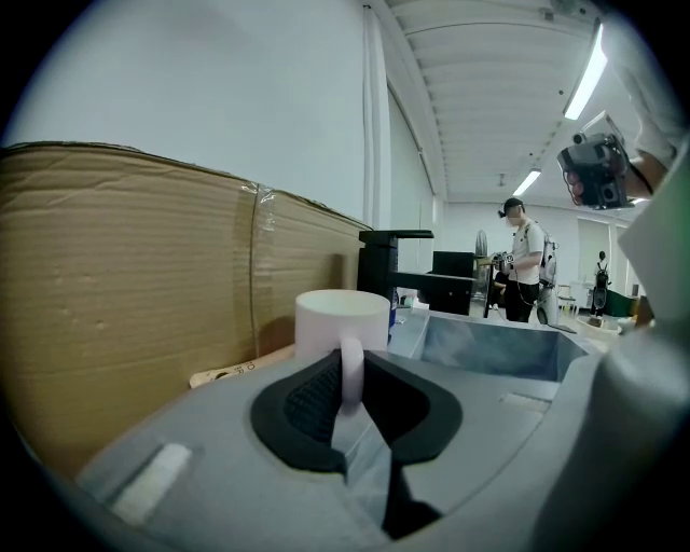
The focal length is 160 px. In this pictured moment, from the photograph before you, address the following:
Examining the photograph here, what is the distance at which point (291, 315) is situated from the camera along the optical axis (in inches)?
7.41

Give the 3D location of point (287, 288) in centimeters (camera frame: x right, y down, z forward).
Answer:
(-6.8, 1.7, 18.1)

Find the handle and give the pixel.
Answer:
(348, 371)

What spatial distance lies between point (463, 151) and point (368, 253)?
3.40 metres

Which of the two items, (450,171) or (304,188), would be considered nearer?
(304,188)

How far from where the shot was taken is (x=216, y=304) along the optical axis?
0.391ft

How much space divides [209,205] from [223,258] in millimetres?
47

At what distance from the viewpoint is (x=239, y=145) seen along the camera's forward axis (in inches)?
5.58

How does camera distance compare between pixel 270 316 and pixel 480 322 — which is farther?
pixel 480 322

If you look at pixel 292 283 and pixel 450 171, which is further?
pixel 450 171

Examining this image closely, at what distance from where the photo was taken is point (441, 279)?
0.579 feet

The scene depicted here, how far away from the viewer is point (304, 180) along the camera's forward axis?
0.23 metres

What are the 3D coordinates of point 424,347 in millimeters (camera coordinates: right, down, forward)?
(207, 198, 388)

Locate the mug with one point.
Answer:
(341,320)

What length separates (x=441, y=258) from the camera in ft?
4.61

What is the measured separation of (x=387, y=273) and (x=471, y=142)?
3.25 m

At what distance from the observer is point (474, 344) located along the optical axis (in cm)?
31.8

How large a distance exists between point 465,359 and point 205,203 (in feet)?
1.80

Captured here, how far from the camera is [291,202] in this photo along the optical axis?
0.576 feet
